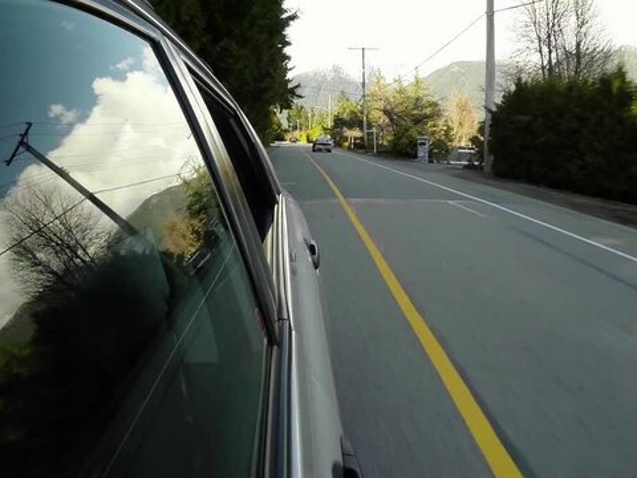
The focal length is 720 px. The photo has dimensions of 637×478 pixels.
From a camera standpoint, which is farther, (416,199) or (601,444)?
(416,199)

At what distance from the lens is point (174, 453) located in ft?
3.70

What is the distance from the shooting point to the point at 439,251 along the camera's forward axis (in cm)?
970

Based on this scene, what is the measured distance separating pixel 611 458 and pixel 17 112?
3.48m

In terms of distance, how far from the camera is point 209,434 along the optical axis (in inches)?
50.0

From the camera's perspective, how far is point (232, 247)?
2023 millimetres

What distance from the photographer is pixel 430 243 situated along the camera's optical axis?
10.4 meters

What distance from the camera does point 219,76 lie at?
72.0 ft

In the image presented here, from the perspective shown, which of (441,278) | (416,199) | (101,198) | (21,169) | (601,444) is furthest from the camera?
(416,199)

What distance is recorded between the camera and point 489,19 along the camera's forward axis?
2935cm

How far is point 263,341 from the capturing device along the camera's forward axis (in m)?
1.90

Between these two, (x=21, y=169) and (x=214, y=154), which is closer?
(x=21, y=169)

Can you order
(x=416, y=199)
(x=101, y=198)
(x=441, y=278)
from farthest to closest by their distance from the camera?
(x=416, y=199), (x=441, y=278), (x=101, y=198)

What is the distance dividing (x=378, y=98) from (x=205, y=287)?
72111 millimetres

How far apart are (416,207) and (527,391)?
10.5 m

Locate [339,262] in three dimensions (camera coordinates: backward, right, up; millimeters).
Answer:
(-8960, 256, -289)

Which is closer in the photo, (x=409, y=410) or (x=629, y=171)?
(x=409, y=410)

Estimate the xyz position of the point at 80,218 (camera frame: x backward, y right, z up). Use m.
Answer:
(-1.16, -0.38, 0.03)

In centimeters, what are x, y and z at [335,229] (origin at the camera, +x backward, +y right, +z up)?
(-1183, 27, 16)

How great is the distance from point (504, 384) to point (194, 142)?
3381mm

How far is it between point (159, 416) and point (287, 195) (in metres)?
4.15

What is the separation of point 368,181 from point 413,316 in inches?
663

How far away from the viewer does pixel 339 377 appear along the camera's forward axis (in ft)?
15.5
